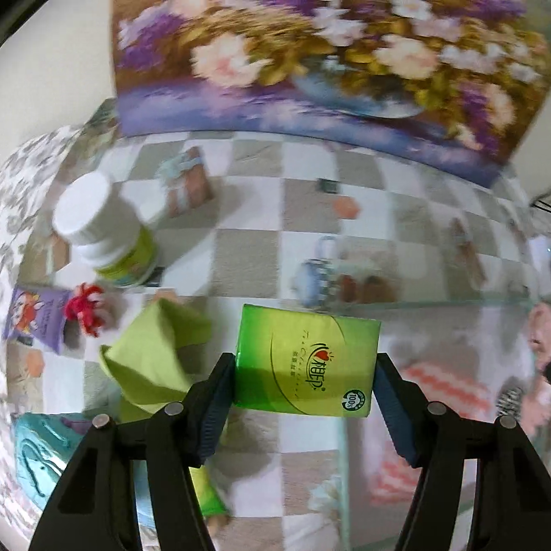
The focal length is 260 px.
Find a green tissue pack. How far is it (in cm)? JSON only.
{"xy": [307, 363], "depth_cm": 10.7}
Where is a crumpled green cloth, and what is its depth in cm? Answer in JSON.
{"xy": [155, 356], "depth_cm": 16.0}
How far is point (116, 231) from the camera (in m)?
0.14
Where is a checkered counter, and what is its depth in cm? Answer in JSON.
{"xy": [244, 250], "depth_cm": 23.4}
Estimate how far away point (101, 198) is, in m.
0.12
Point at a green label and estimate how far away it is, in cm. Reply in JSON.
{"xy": [131, 260], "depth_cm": 16.7}
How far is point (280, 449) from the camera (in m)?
0.19
